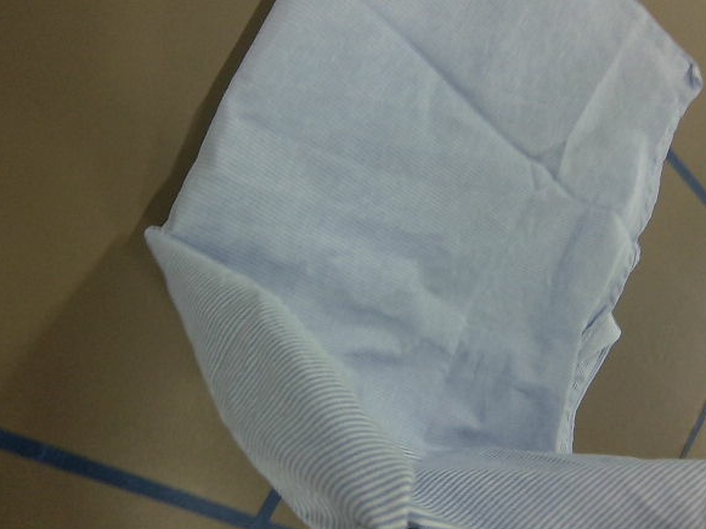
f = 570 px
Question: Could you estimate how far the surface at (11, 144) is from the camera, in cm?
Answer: 26.0 centimeters

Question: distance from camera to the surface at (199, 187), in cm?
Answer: 29.2 centimeters

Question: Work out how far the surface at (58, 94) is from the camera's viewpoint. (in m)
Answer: 0.265 meters

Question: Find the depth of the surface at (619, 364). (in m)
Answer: 0.489 meters

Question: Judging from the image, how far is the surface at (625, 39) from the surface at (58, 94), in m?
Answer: 0.381 meters

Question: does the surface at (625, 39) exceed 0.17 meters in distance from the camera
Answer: Yes

